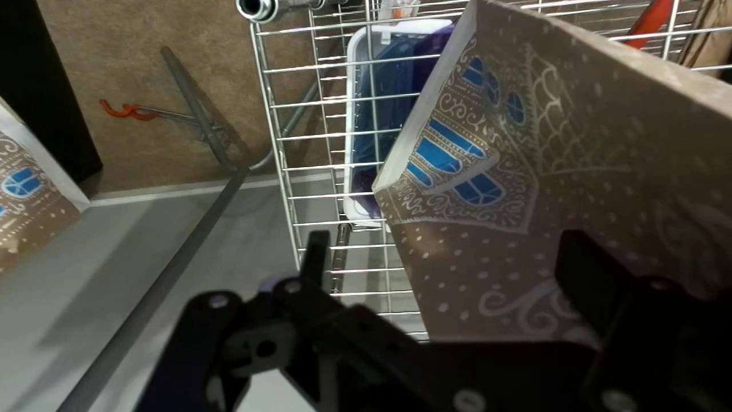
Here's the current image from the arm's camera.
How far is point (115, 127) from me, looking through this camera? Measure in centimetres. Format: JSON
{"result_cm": 141.5}

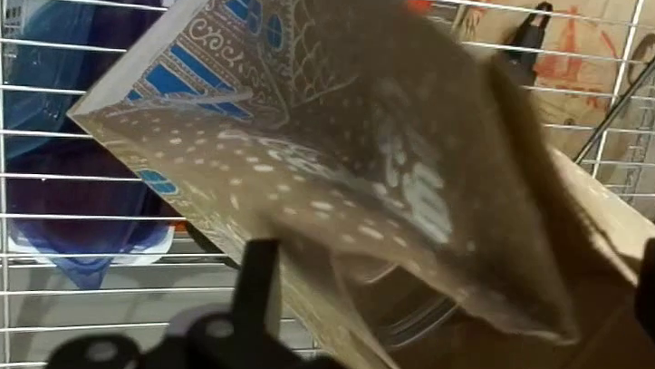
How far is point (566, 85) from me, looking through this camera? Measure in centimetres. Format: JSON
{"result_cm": 87.3}

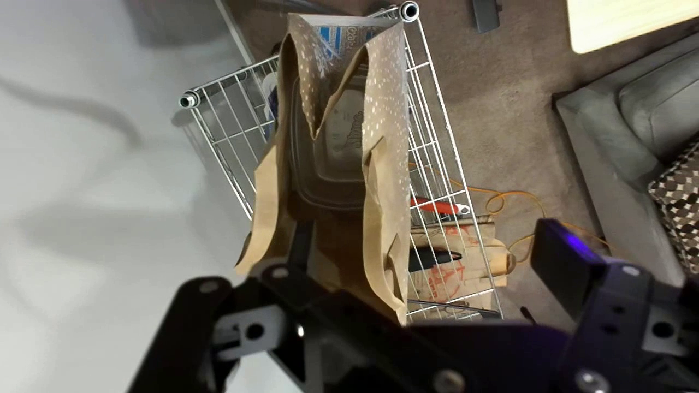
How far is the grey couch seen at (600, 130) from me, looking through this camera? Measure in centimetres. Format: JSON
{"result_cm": 135.0}

